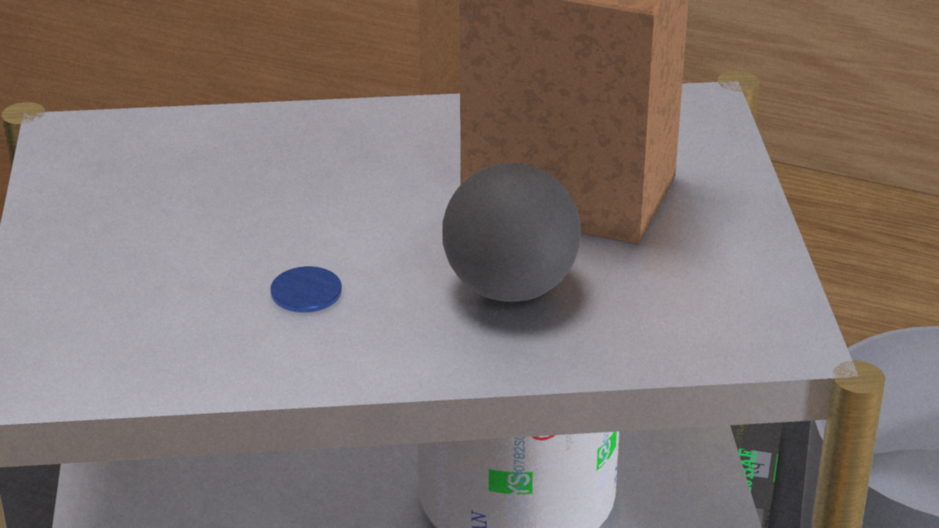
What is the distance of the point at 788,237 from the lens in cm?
61.6

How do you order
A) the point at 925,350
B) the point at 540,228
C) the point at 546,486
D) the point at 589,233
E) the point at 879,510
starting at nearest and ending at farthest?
the point at 540,228
the point at 589,233
the point at 546,486
the point at 879,510
the point at 925,350

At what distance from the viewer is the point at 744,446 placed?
1.15 metres

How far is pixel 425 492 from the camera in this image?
69.2 centimetres

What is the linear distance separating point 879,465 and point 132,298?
67.3cm

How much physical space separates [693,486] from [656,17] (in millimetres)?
220

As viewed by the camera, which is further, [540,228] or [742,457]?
[742,457]

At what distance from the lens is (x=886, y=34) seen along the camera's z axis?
2.49 m

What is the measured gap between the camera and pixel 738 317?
581 millimetres

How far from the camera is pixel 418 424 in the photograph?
1.814 ft

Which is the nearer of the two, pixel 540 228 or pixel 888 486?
pixel 540 228

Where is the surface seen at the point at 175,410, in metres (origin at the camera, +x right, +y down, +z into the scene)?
(-0.085, 0.042, 0.545)

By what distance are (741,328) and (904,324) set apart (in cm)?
184.2

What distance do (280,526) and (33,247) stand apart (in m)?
0.15

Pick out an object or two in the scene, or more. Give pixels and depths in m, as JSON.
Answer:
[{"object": "coin", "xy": [306, 289], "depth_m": 0.590}]

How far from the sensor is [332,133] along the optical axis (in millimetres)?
670

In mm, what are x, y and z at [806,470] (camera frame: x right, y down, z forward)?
(193, 118, 1081)

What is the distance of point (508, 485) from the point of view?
66.1 cm
